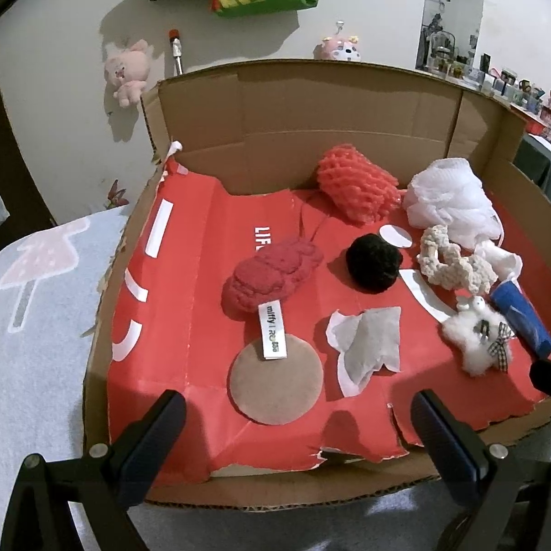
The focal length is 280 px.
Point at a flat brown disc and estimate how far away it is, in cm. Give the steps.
Position in the image: (277, 382)
Edges: (228, 391), (323, 371)
Span in pixels = √((323 − 228)² + (391 − 371)²) = 97 px
Physical span ≈ 5.6 cm
Depth = focal length × physical span / span in pixels = 280 × 5.6 / 97 = 16.2 cm
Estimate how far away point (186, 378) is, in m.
0.147
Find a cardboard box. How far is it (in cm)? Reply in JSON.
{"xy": [343, 111], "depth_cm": 20.1}
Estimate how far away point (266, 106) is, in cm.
19.1
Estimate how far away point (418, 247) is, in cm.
23.0
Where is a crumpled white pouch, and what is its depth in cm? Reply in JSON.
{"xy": [368, 348], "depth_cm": 15.6}
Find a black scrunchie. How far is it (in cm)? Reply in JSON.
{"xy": [373, 263], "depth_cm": 17.8}
